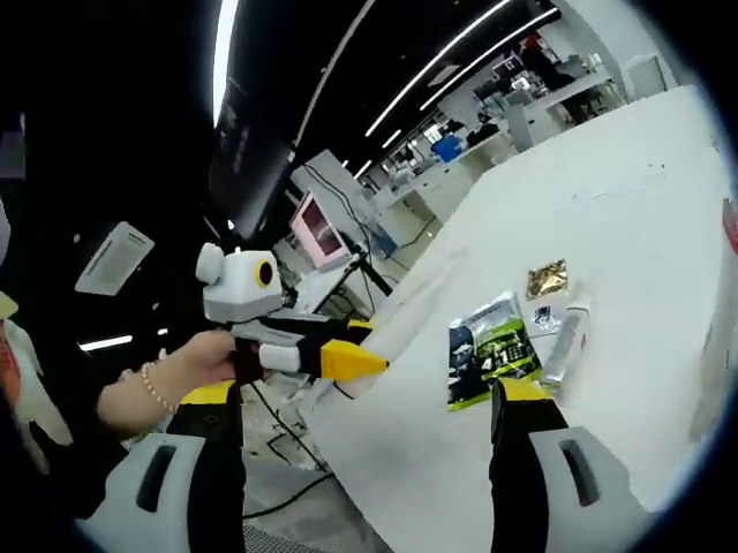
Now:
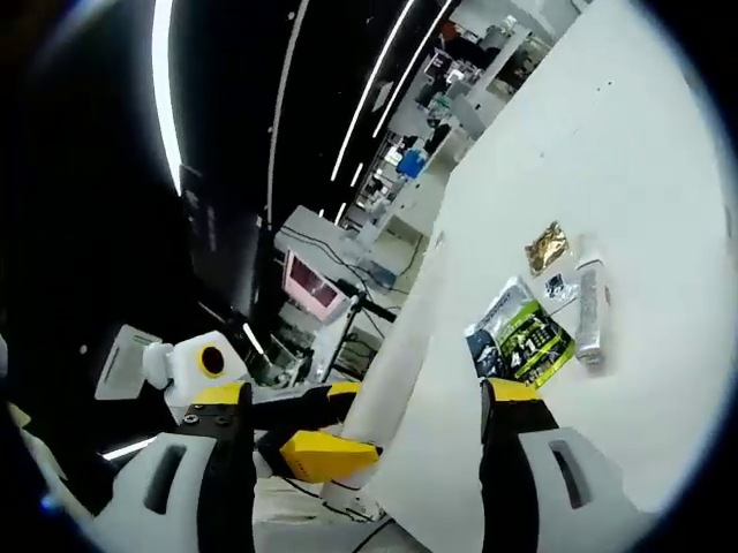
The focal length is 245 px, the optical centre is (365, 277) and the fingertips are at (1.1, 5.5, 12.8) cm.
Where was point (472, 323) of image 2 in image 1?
[459, 317]
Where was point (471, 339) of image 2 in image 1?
[453, 331]
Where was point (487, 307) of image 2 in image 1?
[477, 308]
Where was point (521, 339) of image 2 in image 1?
[498, 348]
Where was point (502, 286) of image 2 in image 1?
[497, 295]
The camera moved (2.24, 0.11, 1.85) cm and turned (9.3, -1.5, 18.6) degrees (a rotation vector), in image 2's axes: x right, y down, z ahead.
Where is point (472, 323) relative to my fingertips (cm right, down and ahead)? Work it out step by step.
In image 1: (459, 317)
Lens distortion: too large to triangulate
Estimated depth ~ 33.7 cm
Right of the camera ~ 16.0 cm
Down from the camera ~ 6.8 cm
From the fingertips = (right, down, depth) - fingertips = (16.0, 6.8, 33.7) - (1.1, 5.5, 12.8) = (14.9, 1.3, 20.9) cm
If I closed now, would that point be between the fingertips? no
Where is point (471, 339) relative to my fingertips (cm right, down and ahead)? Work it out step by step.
In image 1: (453, 331)
Lens distortion: too large to triangulate
Estimated depth ~ 31.5 cm
Right of the camera ~ 14.9 cm
Down from the camera ~ 8.7 cm
From the fingertips = (right, down, depth) - fingertips = (14.9, 8.7, 31.5) - (1.1, 5.5, 12.8) = (13.8, 3.2, 18.7) cm
If I closed now, would that point be between the fingertips? no
